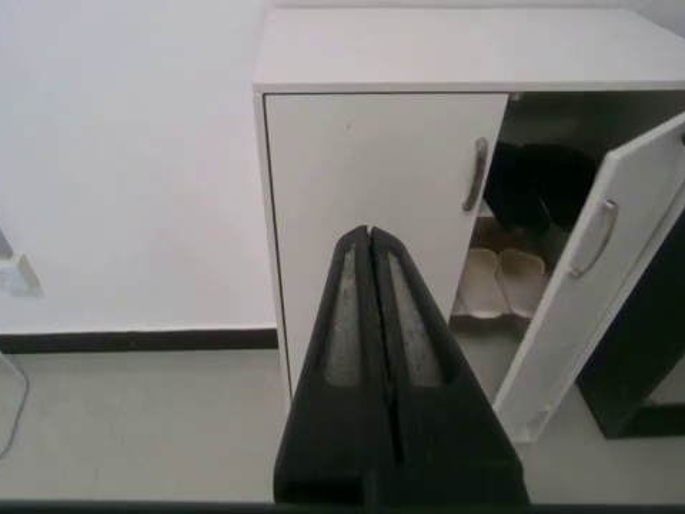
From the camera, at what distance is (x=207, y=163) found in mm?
730

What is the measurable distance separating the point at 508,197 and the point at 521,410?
356 millimetres

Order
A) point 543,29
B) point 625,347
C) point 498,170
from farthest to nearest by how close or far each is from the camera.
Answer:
point 625,347 → point 498,170 → point 543,29

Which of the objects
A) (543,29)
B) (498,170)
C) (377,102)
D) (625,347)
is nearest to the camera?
(377,102)

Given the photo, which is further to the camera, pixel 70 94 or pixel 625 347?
pixel 625 347

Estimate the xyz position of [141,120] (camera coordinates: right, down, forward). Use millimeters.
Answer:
(-296, -201, 680)

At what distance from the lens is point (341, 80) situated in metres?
0.400

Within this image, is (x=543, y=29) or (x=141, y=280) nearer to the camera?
(x=543, y=29)

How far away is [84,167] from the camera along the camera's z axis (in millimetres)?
723

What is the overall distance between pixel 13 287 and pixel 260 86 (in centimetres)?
75.0

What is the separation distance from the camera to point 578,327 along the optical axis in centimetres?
62.9

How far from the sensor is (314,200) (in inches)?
18.78

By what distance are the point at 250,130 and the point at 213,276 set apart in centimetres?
31.9

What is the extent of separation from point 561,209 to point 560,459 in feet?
1.814

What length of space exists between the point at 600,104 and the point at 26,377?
1.180 m

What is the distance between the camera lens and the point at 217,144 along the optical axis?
71.0 centimetres

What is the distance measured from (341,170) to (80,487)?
30.39 inches

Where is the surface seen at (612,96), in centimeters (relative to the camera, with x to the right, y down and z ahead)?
(36.2, -21.6, 63.5)

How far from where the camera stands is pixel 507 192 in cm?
61.3

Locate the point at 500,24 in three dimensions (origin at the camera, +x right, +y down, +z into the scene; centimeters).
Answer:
(18.2, -26.9, 54.7)

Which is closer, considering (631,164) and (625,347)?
(631,164)

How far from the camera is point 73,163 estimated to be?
0.718 m

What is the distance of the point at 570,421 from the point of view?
3.093 ft
